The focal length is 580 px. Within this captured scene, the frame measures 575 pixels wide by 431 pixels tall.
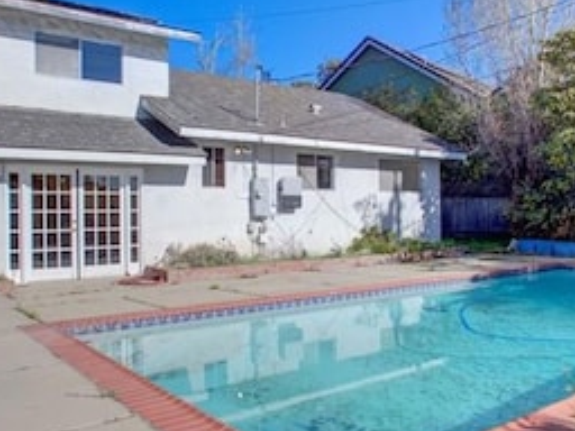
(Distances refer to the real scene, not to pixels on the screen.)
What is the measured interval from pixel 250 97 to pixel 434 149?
5.88m

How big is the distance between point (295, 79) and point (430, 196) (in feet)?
54.3

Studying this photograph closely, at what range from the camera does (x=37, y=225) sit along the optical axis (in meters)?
11.6

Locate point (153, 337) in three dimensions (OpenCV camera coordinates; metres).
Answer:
(-1.90, 1.75, 8.29)

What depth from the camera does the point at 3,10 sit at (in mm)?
12066

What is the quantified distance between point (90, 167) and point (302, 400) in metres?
7.86

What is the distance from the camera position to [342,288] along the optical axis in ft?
36.7

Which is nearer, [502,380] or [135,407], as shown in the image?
[135,407]

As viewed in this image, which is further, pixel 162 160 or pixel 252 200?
pixel 252 200

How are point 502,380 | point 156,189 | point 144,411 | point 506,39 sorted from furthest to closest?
1. point 506,39
2. point 156,189
3. point 502,380
4. point 144,411

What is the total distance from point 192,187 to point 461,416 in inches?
370

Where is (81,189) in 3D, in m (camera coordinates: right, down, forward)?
(-4.24, -0.53, 12.02)

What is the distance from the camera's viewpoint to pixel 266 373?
7.05 meters

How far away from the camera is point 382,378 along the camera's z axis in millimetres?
6803

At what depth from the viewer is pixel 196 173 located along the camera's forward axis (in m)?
13.8

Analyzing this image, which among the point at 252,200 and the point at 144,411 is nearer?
the point at 144,411

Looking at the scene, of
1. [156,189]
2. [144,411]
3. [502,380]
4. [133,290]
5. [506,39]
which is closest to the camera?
[144,411]

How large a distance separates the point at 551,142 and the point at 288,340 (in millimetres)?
11945

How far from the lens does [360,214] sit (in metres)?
17.1

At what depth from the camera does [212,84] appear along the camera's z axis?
17256 millimetres

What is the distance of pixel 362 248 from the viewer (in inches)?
643

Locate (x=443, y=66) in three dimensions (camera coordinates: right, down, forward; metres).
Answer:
(5.95, -5.67, 21.90)

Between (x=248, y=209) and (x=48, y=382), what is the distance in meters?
9.53
